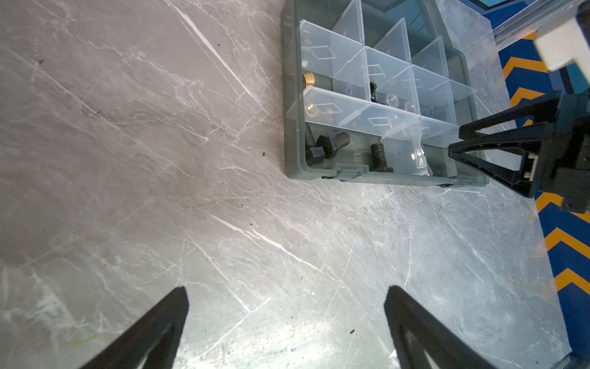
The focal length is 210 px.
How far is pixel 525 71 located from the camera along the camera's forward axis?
1.710ft

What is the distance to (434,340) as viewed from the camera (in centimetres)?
6.9

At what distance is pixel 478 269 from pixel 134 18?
538mm

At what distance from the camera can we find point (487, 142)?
208mm

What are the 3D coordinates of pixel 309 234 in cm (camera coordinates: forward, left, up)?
(22.0, -2.4, -5.3)

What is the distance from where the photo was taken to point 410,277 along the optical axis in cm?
26.7

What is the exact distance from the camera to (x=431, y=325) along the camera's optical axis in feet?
0.237

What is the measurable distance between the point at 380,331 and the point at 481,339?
0.655 feet

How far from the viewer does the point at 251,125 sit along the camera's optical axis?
21.4 centimetres

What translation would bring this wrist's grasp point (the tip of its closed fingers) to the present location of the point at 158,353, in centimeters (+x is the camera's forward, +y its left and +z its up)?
(-1.5, 4.8, -1.0)

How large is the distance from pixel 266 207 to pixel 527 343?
50.8 cm

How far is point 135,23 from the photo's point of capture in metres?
0.186

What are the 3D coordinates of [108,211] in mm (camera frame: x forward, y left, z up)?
(157, 135, -22)

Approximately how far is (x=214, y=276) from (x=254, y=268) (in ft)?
0.114

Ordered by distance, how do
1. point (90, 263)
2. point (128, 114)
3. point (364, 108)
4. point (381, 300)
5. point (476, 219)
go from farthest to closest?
point (476, 219), point (381, 300), point (364, 108), point (128, 114), point (90, 263)

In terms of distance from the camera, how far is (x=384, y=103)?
282mm

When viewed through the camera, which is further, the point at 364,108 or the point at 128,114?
the point at 364,108

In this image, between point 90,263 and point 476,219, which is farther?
point 476,219

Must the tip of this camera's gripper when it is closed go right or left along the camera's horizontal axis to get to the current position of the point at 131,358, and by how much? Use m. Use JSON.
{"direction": "left", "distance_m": 0.046}

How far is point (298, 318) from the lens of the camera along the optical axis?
20.0 centimetres

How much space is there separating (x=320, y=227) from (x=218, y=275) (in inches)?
4.34

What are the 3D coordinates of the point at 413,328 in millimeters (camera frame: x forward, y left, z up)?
(81, -50, -54)

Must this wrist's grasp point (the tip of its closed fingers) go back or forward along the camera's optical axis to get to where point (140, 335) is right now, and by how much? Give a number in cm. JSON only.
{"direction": "back", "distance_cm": 2.8}

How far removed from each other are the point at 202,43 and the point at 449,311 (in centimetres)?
43.7

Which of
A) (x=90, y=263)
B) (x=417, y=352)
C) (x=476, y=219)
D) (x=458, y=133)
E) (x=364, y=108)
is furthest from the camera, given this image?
(x=476, y=219)

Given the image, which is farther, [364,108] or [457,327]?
[457,327]

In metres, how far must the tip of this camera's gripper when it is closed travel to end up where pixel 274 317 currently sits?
0.119
